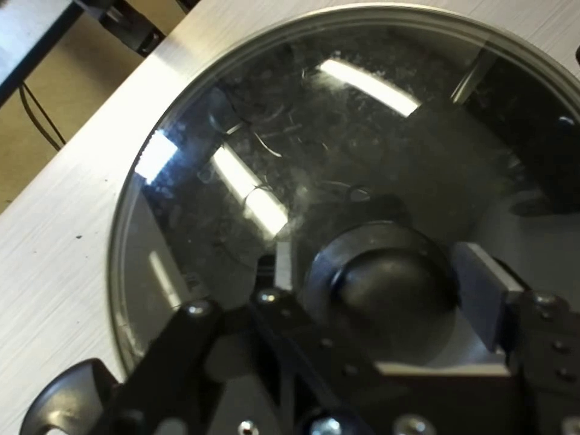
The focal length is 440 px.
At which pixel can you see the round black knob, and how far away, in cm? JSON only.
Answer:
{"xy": [394, 290], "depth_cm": 15.4}

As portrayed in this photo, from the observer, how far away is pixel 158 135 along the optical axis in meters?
0.196

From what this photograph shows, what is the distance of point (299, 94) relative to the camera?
18.4 cm

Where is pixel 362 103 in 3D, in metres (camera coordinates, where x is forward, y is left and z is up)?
(0.182, -0.030, 0.047)

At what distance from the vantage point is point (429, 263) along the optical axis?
15.8 cm

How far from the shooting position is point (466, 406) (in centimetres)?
8.8

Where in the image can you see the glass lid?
(419, 169)

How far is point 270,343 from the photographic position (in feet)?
0.363

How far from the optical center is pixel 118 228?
7.84 inches

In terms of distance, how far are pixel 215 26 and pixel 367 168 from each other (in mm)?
185

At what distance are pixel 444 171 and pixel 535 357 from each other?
101 millimetres

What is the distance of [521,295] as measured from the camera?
0.413 feet

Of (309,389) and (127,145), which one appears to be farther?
(127,145)

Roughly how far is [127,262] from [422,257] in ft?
0.415

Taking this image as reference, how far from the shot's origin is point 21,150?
1.184 m

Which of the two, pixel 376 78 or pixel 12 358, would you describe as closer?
pixel 376 78

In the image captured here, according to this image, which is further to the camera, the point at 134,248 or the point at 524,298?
the point at 134,248

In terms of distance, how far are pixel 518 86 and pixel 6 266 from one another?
0.340 m

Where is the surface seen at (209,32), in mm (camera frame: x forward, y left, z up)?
(303, 55, 126)
